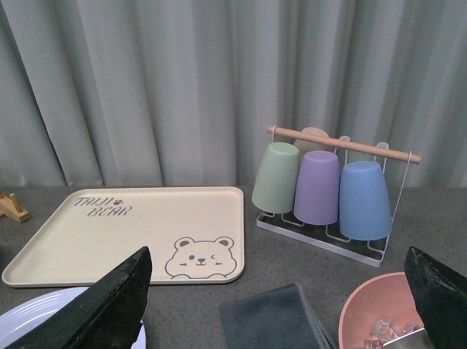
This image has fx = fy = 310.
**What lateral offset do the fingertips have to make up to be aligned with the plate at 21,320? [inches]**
11.8 in to the left

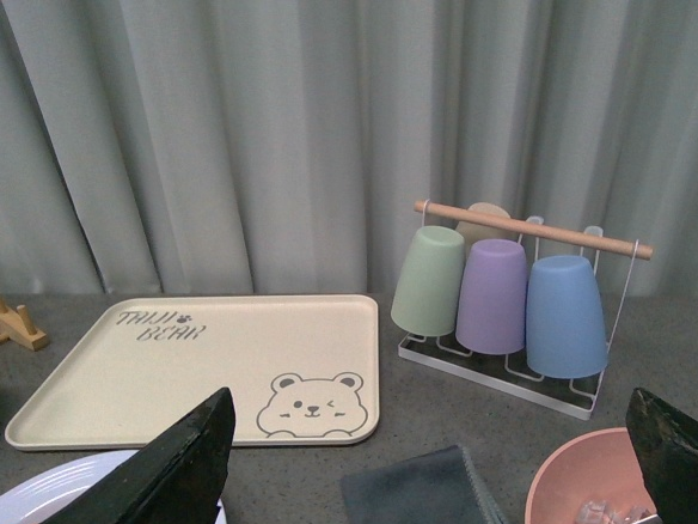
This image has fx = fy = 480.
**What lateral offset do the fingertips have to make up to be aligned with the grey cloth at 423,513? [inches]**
1.0 in to the right

